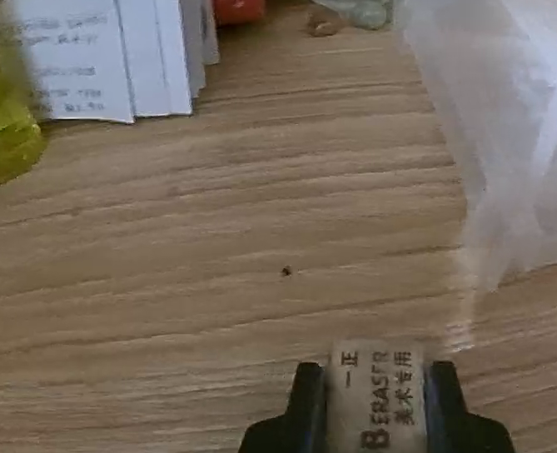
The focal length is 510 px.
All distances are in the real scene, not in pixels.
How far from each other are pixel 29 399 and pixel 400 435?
0.354ft

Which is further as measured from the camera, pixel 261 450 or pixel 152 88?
pixel 152 88

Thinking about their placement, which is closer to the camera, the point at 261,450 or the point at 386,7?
the point at 261,450

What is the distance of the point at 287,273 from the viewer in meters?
0.156

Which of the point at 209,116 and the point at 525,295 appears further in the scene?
the point at 209,116

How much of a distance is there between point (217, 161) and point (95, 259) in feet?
0.194

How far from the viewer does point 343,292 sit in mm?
150

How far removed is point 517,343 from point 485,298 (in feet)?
0.057

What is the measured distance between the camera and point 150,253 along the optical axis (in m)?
0.167

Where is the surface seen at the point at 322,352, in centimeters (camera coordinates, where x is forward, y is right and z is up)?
(13.8, 1.2, -3.5)

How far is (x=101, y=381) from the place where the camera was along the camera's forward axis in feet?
0.453

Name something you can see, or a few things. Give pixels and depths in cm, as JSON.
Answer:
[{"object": "wooden counter", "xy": [129, 296], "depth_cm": 15.7}, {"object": "tan eraser", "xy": [379, 429], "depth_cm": 11.0}]

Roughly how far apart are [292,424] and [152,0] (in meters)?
0.151

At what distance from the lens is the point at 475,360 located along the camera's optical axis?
0.427 ft

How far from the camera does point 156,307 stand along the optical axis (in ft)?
0.503

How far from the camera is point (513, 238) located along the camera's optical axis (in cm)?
12.8

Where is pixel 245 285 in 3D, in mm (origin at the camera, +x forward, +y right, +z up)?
(155, -10, -18)

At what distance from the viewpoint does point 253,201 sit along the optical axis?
0.177 metres
